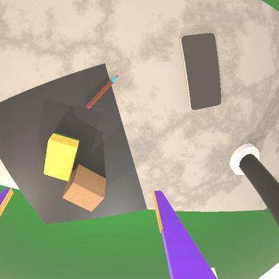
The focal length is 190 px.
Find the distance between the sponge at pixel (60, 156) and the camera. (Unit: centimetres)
38
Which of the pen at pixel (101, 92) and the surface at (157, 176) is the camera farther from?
surface at (157, 176)
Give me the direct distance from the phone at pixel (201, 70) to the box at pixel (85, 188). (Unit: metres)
0.34
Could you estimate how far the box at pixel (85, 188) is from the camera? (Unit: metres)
0.39
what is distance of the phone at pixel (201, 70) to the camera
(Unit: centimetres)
35
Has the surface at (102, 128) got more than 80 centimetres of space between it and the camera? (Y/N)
N
